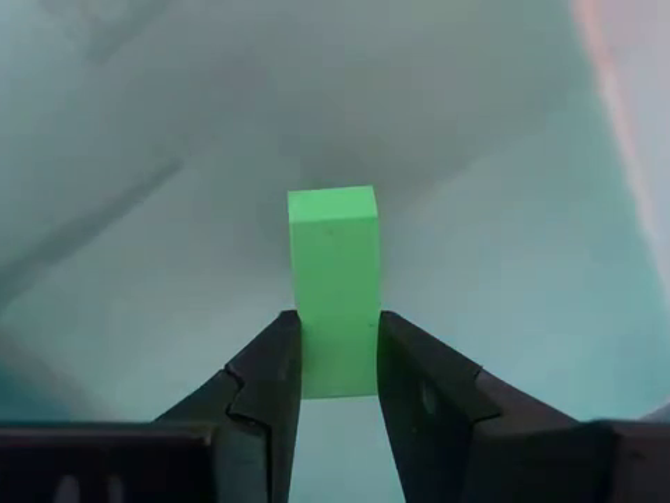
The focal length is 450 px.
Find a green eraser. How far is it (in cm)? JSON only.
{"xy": [332, 214], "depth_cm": 9.4}
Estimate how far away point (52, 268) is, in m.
0.120
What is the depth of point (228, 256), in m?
0.123
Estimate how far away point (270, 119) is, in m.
0.107
